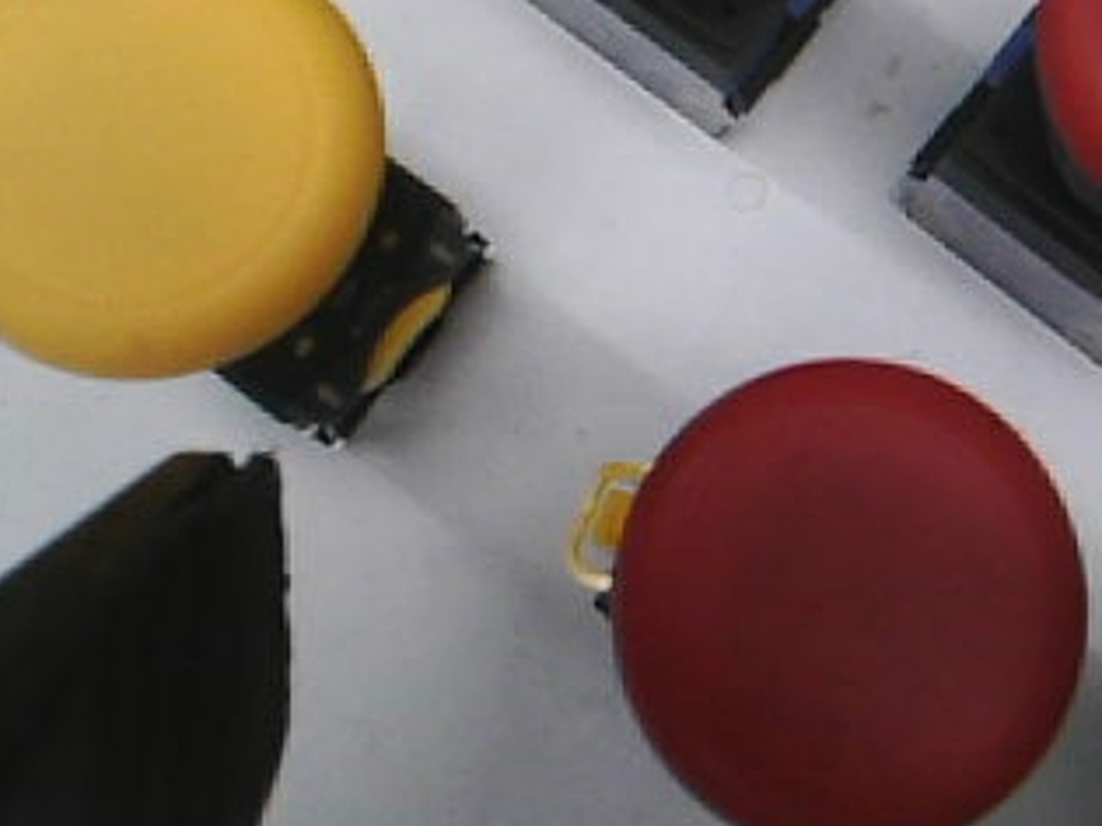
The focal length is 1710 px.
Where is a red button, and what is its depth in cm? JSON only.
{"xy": [848, 603], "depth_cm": 13.6}
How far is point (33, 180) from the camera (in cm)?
14.0
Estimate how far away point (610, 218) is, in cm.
21.9
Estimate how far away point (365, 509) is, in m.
0.21
